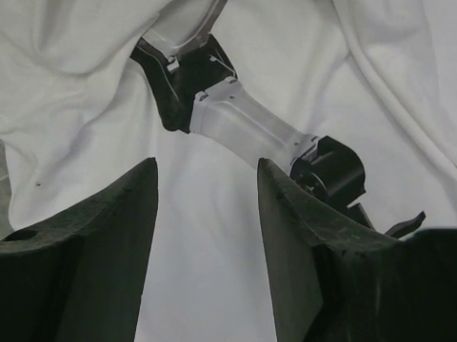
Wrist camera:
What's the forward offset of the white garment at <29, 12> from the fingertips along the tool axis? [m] 0.100 m more.
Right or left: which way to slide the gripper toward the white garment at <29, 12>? Left!
